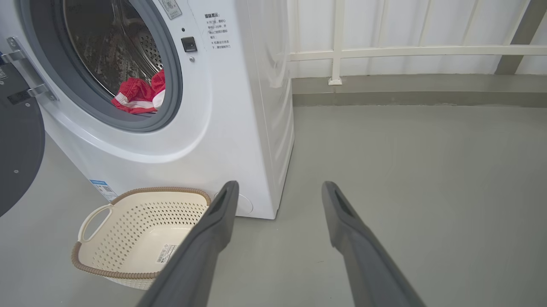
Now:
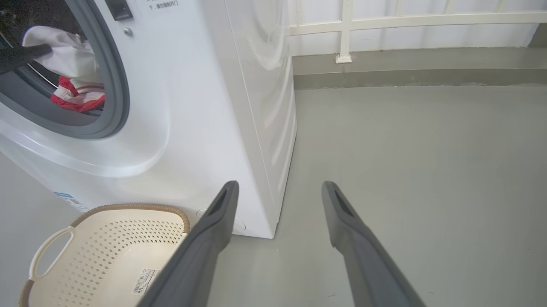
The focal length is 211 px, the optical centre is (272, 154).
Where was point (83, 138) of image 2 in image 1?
[134, 131]
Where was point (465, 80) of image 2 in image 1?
[438, 101]
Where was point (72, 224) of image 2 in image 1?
[112, 202]
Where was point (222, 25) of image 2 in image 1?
[251, 58]
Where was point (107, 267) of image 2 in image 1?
[133, 243]
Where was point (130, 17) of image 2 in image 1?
[195, 50]
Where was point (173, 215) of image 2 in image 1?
[197, 195]
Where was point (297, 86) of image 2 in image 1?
[295, 103]
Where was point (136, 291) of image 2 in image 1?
[159, 260]
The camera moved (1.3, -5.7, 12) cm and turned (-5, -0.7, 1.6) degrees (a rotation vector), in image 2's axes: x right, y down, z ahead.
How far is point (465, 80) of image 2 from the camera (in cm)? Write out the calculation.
Match in image 1: (438, 101)
Lens distortion: too large to triangulate
Depth by eye ≈ 78.4 cm
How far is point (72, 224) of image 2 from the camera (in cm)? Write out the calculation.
Match in image 1: (112, 202)
Lens distortion: too large to triangulate
Depth by eye ≈ 42.0 cm
